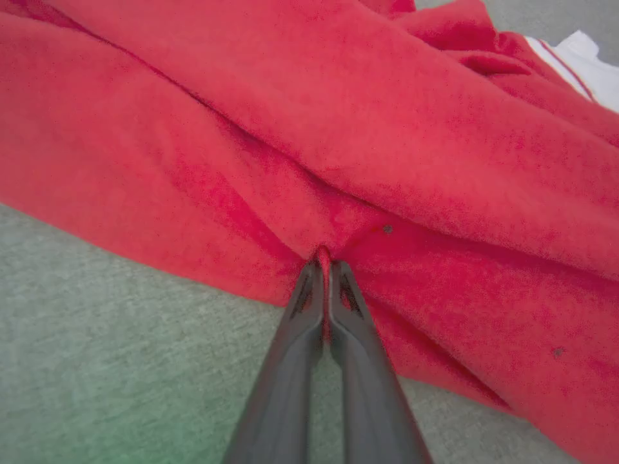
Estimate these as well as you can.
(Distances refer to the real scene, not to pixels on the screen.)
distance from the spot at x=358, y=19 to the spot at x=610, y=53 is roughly 199 millimeters
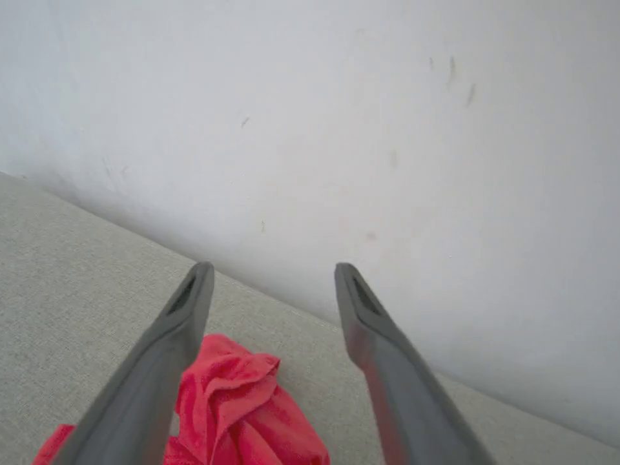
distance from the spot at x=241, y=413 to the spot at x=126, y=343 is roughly 126 millimeters
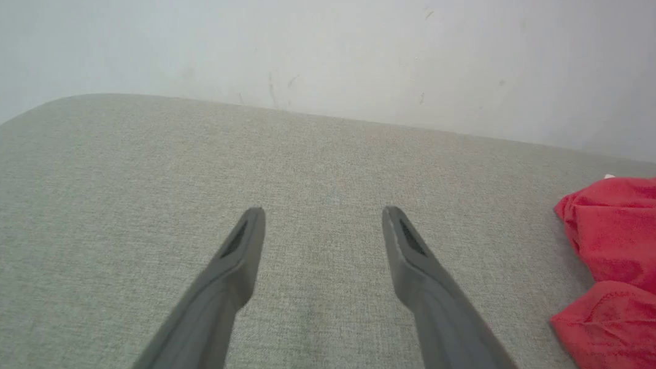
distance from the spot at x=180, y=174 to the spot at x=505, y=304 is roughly 255 millimeters
